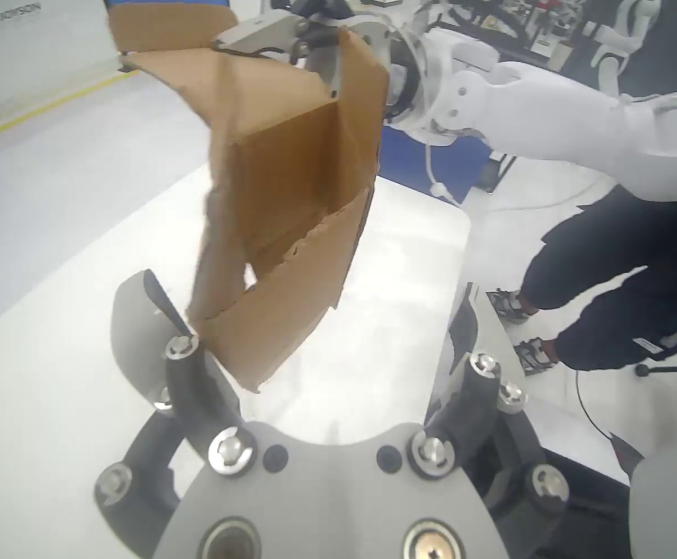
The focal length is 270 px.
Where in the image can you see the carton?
(291, 162)

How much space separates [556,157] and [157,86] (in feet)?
10.55

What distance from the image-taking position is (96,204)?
4.643 feet

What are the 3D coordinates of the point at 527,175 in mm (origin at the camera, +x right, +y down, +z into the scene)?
(1537, -845, 2115)

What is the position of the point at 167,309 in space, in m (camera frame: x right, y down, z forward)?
(-0.055, 0.010, 0.085)

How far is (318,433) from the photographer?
0.33m

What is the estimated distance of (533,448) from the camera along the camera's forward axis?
72mm

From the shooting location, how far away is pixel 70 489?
0.26m

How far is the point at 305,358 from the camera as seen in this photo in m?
0.38

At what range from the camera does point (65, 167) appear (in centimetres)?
156.9

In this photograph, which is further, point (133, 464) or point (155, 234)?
point (155, 234)

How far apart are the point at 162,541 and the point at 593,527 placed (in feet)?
3.01

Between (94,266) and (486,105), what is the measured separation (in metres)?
0.59

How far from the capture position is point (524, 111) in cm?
24.8

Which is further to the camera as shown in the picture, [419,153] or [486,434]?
[419,153]

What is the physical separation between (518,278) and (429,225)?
1208mm

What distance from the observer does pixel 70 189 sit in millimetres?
1467

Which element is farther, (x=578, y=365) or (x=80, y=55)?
(x=80, y=55)
